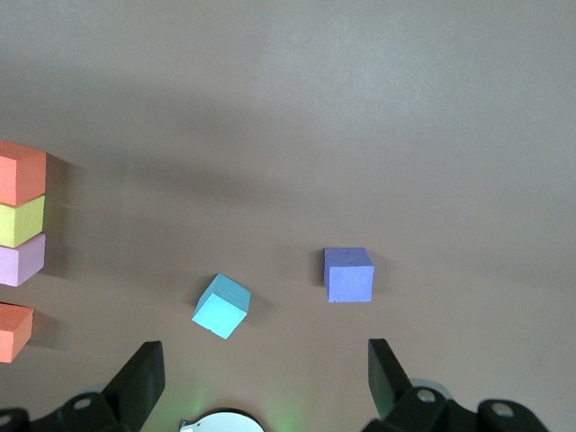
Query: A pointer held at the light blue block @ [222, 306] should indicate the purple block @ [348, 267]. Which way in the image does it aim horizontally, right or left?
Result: Right.
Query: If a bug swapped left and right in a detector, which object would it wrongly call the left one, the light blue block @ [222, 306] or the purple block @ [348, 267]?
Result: The purple block.
